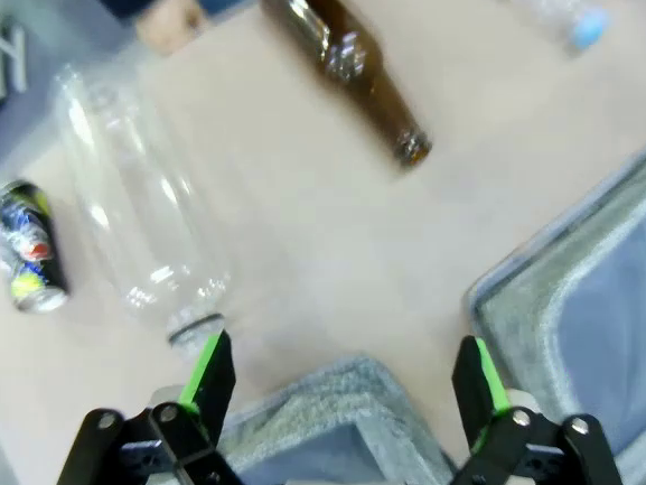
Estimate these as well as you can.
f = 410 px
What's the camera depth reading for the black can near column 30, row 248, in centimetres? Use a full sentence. The camera is separated from the black can near column 30, row 248 by 28.9 cm.
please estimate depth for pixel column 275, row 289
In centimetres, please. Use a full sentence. Looking through the camera, pixel column 275, row 289 is about 29.3 cm away.
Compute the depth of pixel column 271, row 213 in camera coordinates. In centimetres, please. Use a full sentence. Pixel column 271, row 213 appears at a camera distance of 30.1 cm.
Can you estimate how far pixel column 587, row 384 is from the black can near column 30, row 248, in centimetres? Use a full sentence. A string stretched from the black can near column 30, row 248 to pixel column 587, row 384 would measure 46.4 cm.
